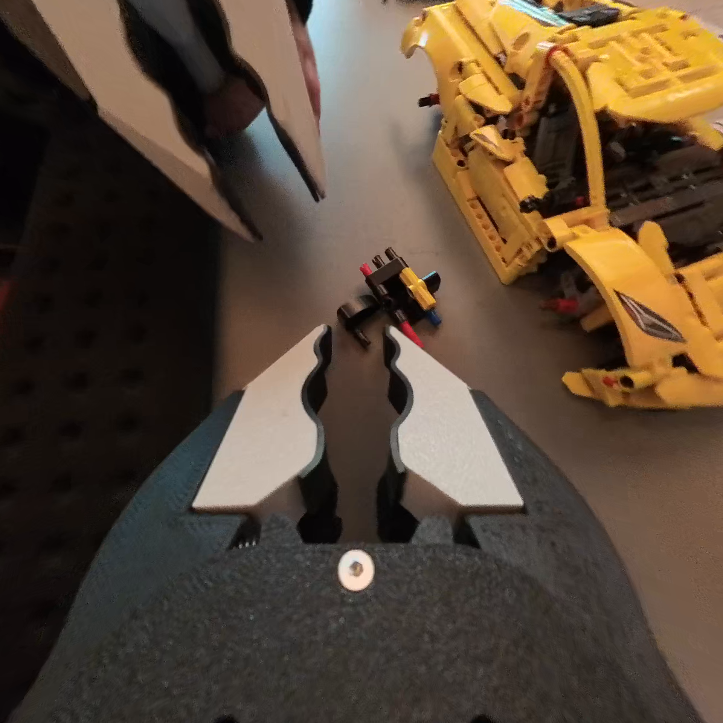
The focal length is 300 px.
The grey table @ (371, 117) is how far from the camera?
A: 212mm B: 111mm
A
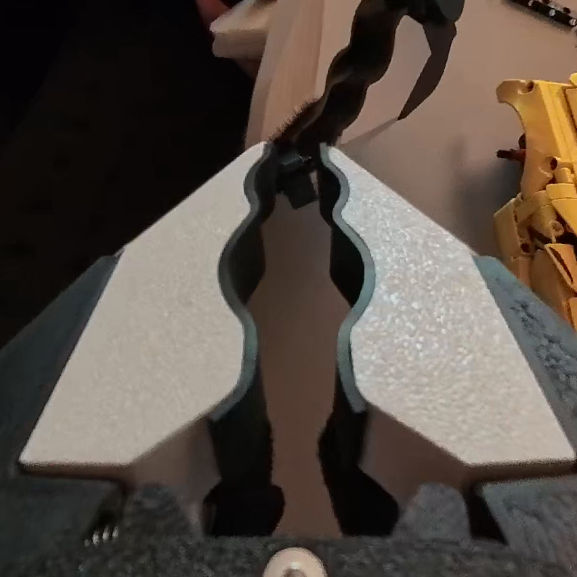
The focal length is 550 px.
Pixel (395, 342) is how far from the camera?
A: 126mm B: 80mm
B
